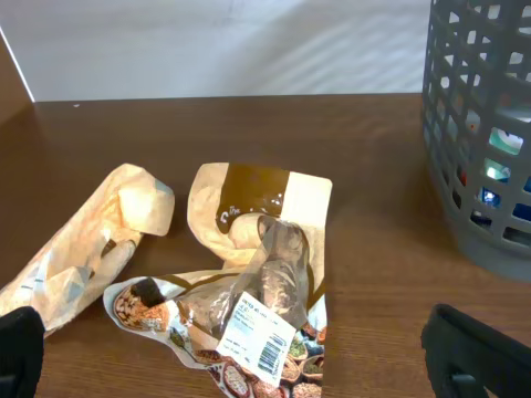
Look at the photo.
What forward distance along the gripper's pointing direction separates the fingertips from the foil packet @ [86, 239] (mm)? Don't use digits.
One hundred ninety-three millimetres.

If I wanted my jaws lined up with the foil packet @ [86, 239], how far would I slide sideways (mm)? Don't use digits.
One hundred thirty-nine millimetres to the left.

